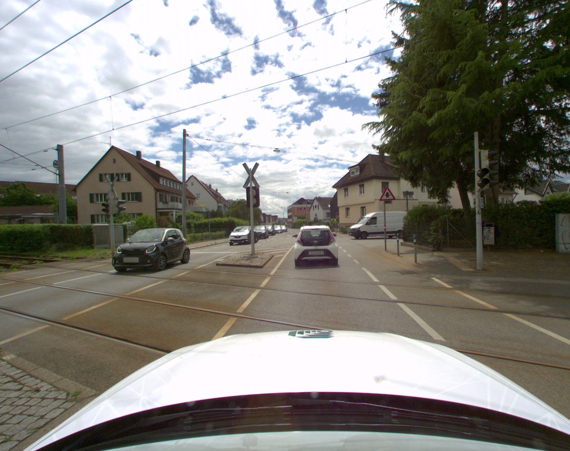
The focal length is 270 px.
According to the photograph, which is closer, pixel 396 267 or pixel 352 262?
pixel 396 267

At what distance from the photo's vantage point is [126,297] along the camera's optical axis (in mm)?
6427

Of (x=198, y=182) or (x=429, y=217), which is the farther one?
(x=198, y=182)

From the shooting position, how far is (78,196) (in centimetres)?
3960

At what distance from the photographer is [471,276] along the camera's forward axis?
7004 millimetres

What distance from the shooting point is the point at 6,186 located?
59392 millimetres

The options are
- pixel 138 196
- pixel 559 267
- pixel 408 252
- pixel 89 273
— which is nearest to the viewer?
pixel 559 267

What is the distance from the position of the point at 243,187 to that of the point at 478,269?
10.1 metres

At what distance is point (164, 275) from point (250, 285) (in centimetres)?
371

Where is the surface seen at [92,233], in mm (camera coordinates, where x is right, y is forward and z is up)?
(-12030, 18278, -491)

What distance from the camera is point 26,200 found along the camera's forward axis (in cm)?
5216

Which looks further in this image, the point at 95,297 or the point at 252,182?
the point at 252,182

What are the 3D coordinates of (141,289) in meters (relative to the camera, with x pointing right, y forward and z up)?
(-3.60, 7.25, -1.61)

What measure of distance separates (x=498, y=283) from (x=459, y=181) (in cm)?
929

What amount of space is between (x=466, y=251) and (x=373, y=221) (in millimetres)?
14837

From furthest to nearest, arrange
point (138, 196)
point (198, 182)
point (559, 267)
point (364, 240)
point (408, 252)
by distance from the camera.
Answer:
point (198, 182) → point (138, 196) → point (364, 240) → point (408, 252) → point (559, 267)

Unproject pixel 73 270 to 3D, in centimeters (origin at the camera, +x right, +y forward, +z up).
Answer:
(-818, 1133, -172)

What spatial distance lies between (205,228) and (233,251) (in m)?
23.0

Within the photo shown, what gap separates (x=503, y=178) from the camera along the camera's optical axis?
1373 centimetres

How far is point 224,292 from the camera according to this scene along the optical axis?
6.62 m

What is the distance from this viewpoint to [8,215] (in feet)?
131

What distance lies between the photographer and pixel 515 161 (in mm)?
11460

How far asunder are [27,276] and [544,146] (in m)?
21.6
